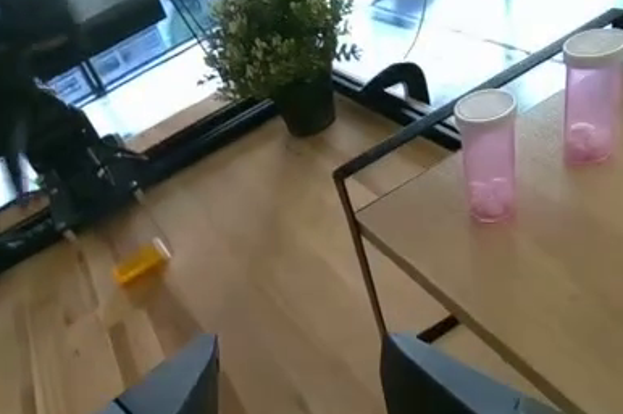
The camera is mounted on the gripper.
the pink bottle at (597, 47) left-right offset from the gripper axis = 14.3 centimeters right
Tool tip up/down in camera frame to the pink bottle at (597, 47) = Up
the pink bottle at (597, 47) along-axis distance ahead of gripper = 16.1 centimeters
